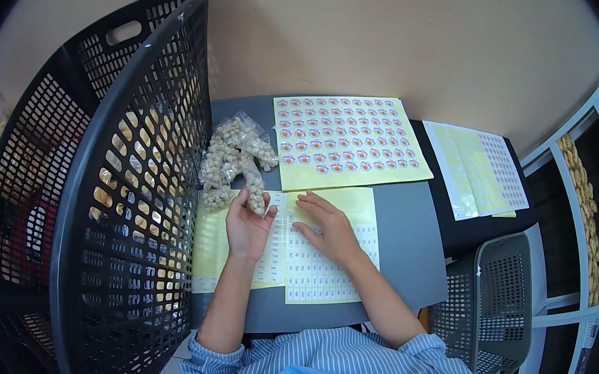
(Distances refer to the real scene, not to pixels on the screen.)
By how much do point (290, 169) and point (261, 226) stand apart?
5.34 inches

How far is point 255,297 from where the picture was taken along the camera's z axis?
1.090 ft

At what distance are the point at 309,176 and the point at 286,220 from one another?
0.09 m

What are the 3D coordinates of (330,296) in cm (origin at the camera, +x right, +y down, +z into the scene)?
(5.2, 18.1, 33.9)

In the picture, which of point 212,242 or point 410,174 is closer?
point 212,242

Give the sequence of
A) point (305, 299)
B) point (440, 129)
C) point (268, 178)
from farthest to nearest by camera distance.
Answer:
point (440, 129)
point (268, 178)
point (305, 299)

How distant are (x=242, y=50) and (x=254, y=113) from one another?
0.489 feet

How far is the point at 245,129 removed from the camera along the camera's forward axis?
419 millimetres

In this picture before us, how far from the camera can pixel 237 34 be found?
35.1 cm

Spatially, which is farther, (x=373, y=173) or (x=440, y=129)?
(x=440, y=129)

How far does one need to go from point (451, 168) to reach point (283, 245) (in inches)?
20.56

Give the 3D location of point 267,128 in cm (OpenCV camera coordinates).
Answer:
(-6.9, -12.6, 46.7)

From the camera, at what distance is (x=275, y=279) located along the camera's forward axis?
13.50 inches

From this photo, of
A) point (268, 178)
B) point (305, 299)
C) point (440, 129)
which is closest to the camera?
point (305, 299)

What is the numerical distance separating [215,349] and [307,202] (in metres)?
0.28

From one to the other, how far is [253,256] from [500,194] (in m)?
0.78

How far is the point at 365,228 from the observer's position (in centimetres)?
38.9

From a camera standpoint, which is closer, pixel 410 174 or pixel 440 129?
pixel 410 174

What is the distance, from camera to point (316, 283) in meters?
0.35

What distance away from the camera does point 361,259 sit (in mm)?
320

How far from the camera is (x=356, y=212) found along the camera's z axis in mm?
402

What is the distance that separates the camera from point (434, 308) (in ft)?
2.21

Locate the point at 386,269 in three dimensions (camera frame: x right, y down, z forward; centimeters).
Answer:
(15.7, 14.8, 36.3)
